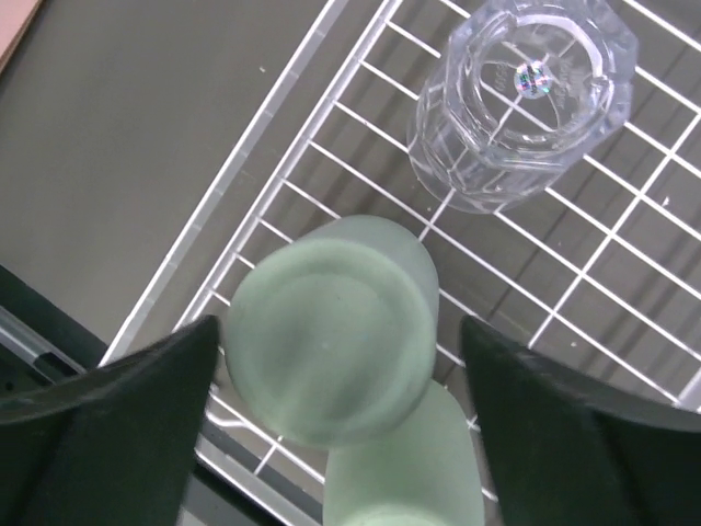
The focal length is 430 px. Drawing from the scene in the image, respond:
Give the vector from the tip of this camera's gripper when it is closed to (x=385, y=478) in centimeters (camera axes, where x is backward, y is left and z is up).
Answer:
(-0.5, -1.6, -5.6)

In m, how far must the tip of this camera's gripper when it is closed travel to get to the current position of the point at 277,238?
0.158

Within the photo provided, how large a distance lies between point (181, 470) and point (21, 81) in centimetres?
33.2

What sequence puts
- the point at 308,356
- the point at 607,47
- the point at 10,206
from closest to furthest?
the point at 308,356, the point at 607,47, the point at 10,206

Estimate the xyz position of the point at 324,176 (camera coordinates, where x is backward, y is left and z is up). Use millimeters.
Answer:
(-289, 17, 60)

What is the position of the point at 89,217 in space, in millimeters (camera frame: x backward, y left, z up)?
(-308, 189, 36)

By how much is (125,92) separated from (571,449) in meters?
0.337

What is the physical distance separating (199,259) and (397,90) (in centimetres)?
17.7

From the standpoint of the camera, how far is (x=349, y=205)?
0.947ft

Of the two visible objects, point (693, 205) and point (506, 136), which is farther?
point (693, 205)

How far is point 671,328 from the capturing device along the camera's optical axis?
0.892ft

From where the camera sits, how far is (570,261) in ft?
0.905

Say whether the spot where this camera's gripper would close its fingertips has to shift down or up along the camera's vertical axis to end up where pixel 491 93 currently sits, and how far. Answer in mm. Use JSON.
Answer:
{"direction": "up", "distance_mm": 81}

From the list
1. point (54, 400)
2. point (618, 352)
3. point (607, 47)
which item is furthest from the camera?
point (618, 352)

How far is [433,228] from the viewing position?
280mm

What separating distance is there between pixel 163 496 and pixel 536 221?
10.03 inches

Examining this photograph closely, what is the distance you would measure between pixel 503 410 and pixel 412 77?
0.766ft

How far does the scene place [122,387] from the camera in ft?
0.278

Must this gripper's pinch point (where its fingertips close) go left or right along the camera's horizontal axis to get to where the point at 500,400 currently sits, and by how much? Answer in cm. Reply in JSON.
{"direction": "right", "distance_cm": 4.3}

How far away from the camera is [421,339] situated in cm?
11.6

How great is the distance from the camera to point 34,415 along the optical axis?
0.066 m

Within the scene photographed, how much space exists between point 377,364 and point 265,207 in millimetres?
201

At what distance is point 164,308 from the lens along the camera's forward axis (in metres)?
0.306

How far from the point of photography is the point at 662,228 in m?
0.269

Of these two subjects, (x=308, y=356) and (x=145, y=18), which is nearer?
(x=308, y=356)

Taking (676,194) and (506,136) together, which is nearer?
(506,136)

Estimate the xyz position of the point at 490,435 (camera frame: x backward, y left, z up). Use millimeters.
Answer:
(-119, -39, -47)
